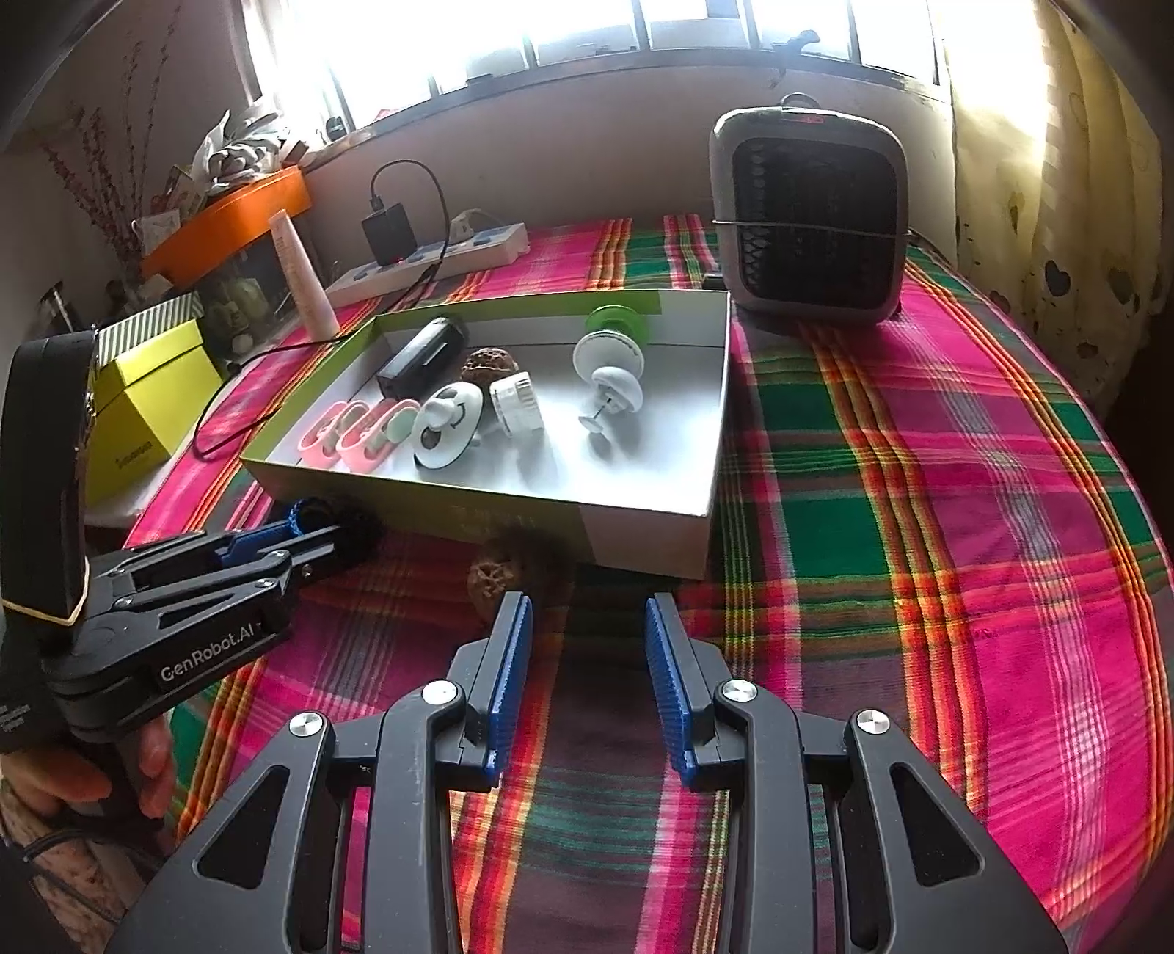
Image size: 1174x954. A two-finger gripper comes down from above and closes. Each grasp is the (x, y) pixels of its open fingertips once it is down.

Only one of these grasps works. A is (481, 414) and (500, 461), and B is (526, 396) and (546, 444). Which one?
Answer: B

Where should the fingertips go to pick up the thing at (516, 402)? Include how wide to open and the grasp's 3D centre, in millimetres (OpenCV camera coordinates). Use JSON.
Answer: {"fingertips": [[486, 436], [560, 411]], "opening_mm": 36, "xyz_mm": [-28, -32, 207]}

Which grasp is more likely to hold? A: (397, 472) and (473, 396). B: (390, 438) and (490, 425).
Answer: A

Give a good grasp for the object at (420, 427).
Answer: [[396, 466], [498, 396]]

